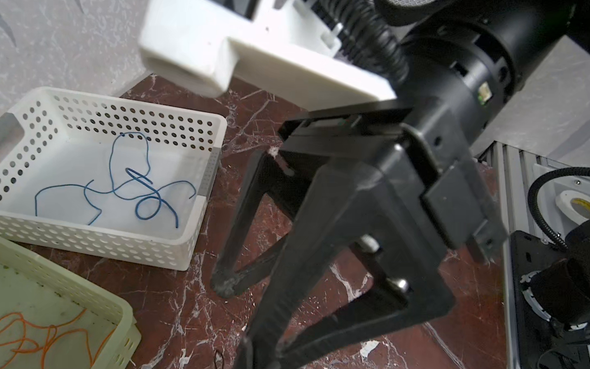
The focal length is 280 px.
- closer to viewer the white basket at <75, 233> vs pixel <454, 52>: pixel <454, 52>
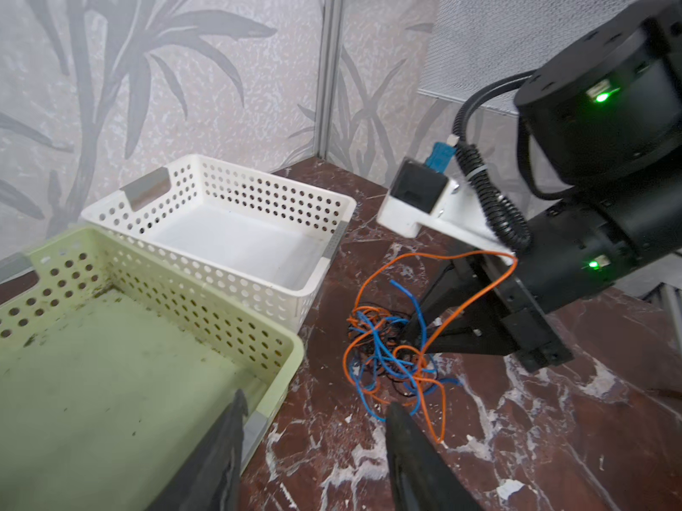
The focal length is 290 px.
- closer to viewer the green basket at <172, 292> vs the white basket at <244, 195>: green basket
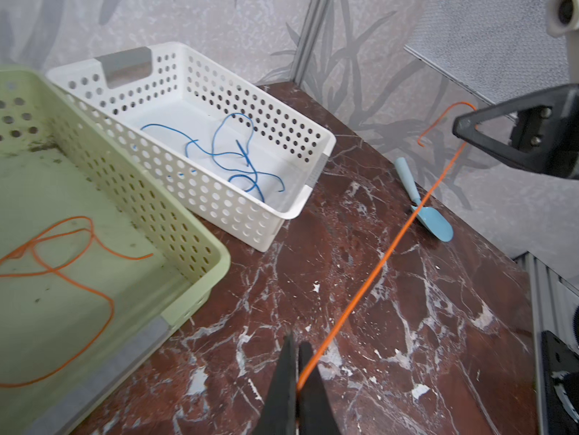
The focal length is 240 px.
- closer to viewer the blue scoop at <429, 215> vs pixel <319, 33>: blue scoop at <429, 215>
